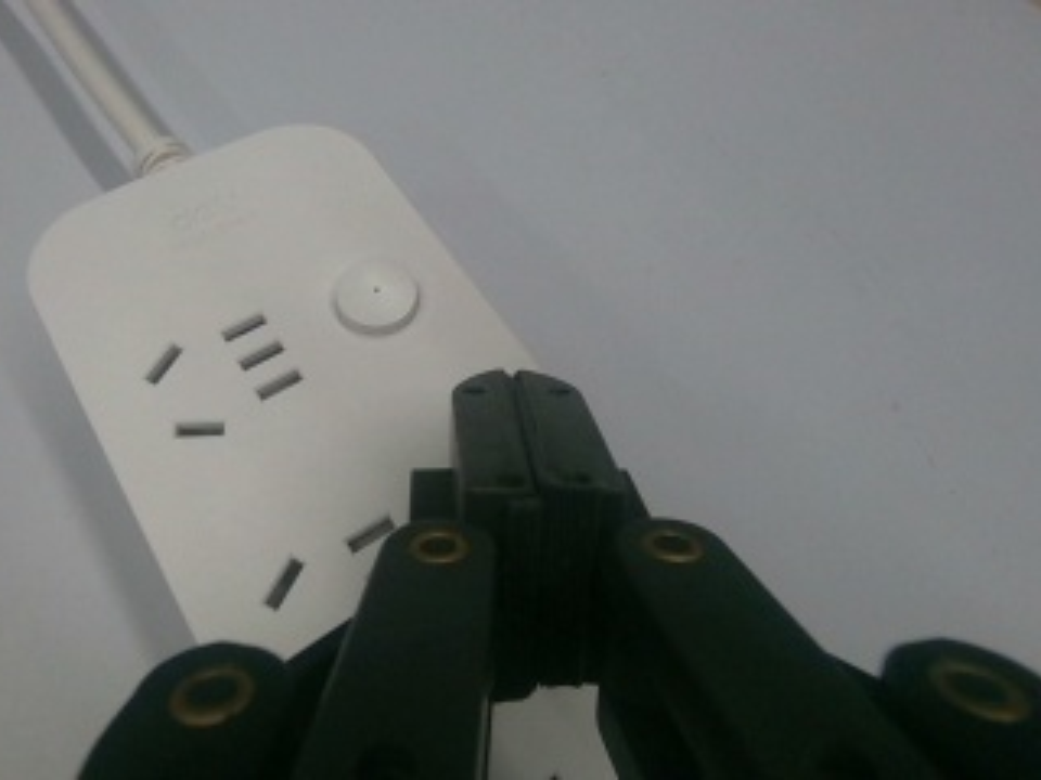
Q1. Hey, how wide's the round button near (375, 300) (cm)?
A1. About 1.5 centimetres, judging by the image.

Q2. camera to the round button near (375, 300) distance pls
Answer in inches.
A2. About 4.8 inches from the camera.

